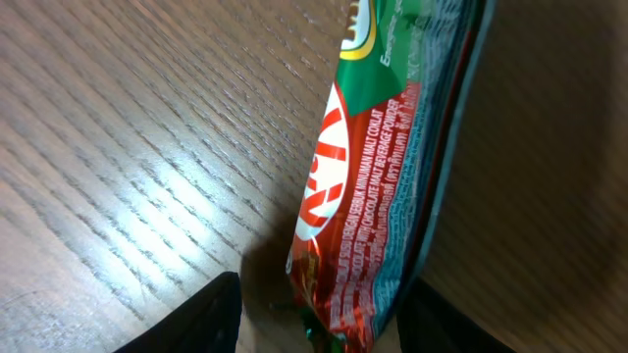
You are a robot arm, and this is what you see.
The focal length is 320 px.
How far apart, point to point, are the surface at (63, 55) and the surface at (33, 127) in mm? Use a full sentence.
Going straight from the surface at (63, 55) to the surface at (33, 127) covers 24 mm.
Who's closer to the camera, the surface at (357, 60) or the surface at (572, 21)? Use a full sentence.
Of the two, the surface at (357, 60) and the surface at (572, 21), the one nearest the camera is the surface at (357, 60).
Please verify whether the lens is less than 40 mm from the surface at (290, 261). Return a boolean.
False
